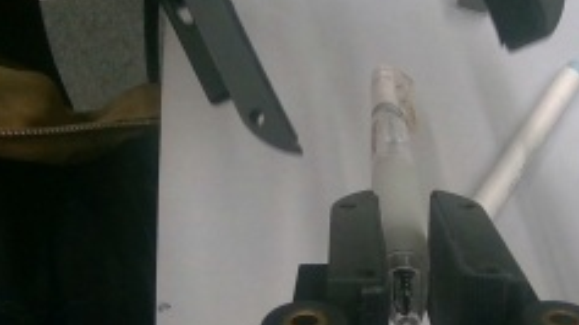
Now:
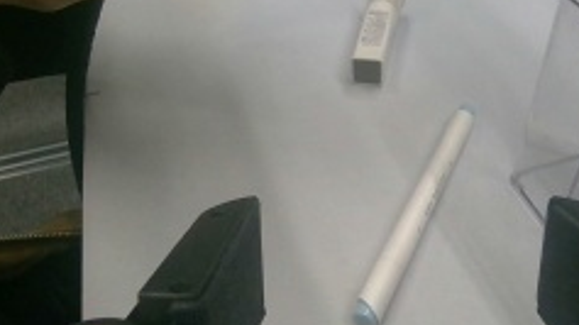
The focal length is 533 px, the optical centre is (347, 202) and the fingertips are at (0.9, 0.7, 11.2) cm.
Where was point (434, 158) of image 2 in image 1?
[529, 123]
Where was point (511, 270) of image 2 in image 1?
out of view
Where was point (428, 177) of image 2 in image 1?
[519, 146]
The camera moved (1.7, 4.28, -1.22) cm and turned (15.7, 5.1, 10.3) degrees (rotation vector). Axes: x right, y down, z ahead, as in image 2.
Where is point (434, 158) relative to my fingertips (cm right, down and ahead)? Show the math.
Match in image 1: (529, 123)
Lens distortion: small
Without the rotation = (529, 123) rotated by (-15.7, -5.1, -10.3) degrees = (472, 243)
Shift in y = 243 − 158 = 85 px
Pixels from centre = 243 − 202 = 41 px
Depth = (focal length × move down − pixels from centre × move ahead) / shift = (533 × 4.28 − 41 × (-1.22)) / 85 = (2281.24 − (-50.02)) / 85 = 2331.26 / 85 = 27.4 cm
Right of the camera = (x − centre x) × depth / focal length = (434 − 347) × 27.4 / 533 = 4.5 cm
Down from the camera = (y − centre y) × depth / focal length = (158 − 202) × 27.4 / 533 = -2.3 cm
Offset = (right, down, depth) − fingertips = (4.5, -2.3, 27.4) − (0.9, 0.7, 11.2) = (3.6, -3.0, 16.2) cm
Between the fingers? no
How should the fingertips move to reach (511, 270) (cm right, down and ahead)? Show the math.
Match in image 1: out of view, so can't triangulate
Estimated depth ≈ 23.8 cm
Right of the camera = (x − centre x) × depth / focal length = (511 − 347) × 23.8 / 533 = 7.3 cm
Down from the camera = (y − centre y) × depth / focal length = (270 − 202) × 23.8 / 533 = 3.0 cm
Offset = (right, down, depth) − fingertips = (7.3, 3.0, 23.8) − (0.9, 0.7, 11.2) = (6.4, 2.3, 12.6) cm
Between the fingers? no
